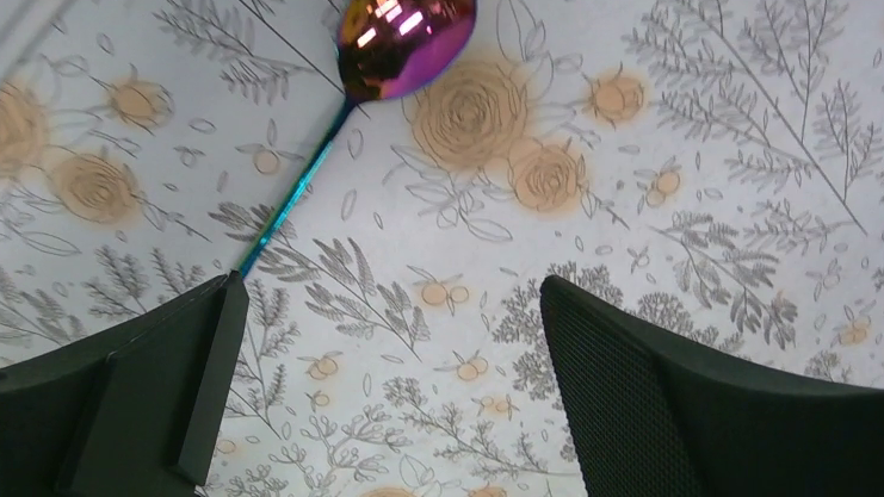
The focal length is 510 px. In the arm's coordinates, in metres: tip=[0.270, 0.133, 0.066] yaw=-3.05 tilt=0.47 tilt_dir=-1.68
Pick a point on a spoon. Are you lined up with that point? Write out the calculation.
Spoon: pixel (410, 13)
Where the gripper would land: (376, 206)
Offset right in the picture ≈ 0.010 m
Offset up in the picture ≈ 0.071 m
Picture right, in the arm's axes = (cos(yaw), sin(yaw)) = (cos(-3.05), sin(-3.05)) = (-0.996, -0.091)
Picture up, in the arm's axes = (-sin(yaw), cos(yaw)) = (0.091, -0.996)
Move = offset right × picture right + offset up × picture up = 0.010 × (-0.996, -0.091) + 0.071 × (0.091, -0.996) = (-0.003, -0.072) m
Goal = tip + move = (0.270, 0.133) + (-0.003, -0.072) = (0.267, 0.061) m
Distance to move = √((-0.003)² + (-0.072)²) = 0.072 m
Lined up (within 0.02 m)? 0.072 ≥ 0.02, so no
